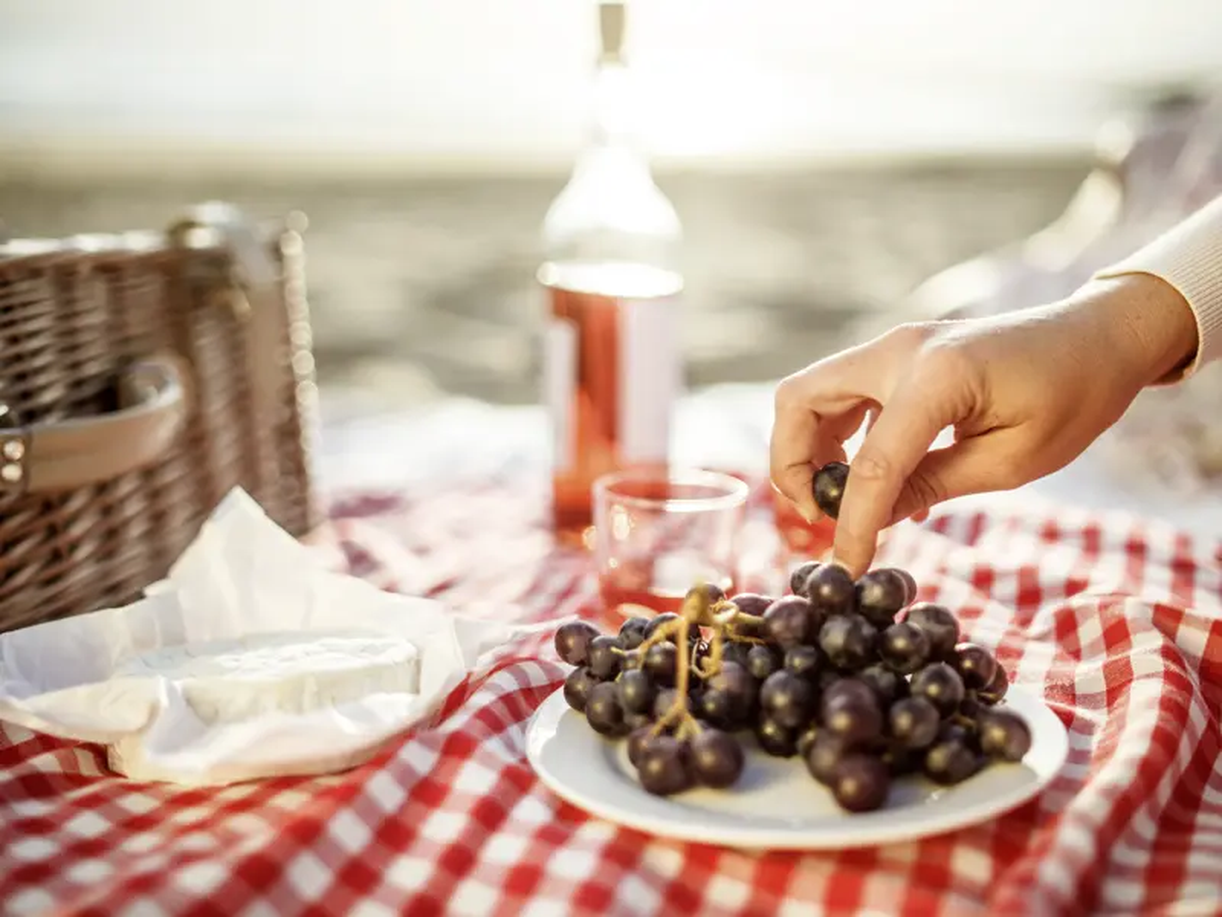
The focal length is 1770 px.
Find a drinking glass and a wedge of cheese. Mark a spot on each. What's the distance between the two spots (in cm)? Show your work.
Drinking glass: pixel (665, 535), depth ≈ 88.3 cm
Wedge of cheese: pixel (281, 673), depth ≈ 73.0 cm
Gap across the image ≈ 17.0 cm
Depth gap = 88.3 − 73.0 = 15.3 cm
Total distance = √(gap across the image² + depth gap²) = √(17.0² + 15.3²) = 22.9 cm
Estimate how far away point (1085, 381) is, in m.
0.774
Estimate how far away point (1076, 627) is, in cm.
85.7
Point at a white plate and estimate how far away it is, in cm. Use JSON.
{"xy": [779, 789], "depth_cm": 64.7}
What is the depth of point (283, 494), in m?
1.154
